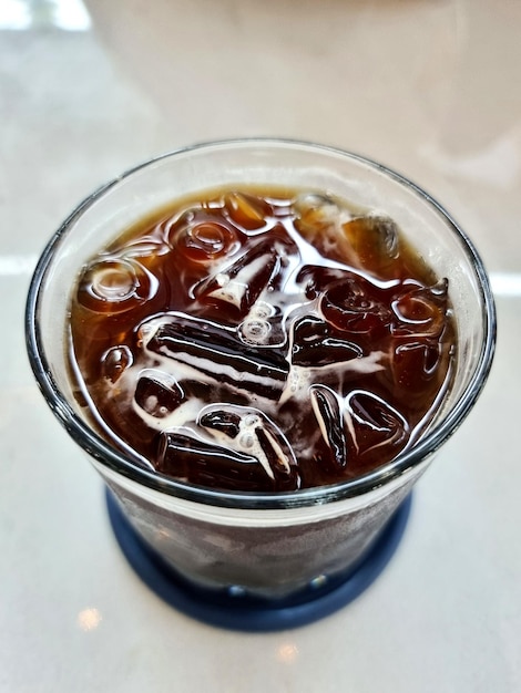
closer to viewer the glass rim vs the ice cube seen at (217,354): the glass rim
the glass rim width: 0.082 m
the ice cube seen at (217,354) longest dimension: 0.030 m
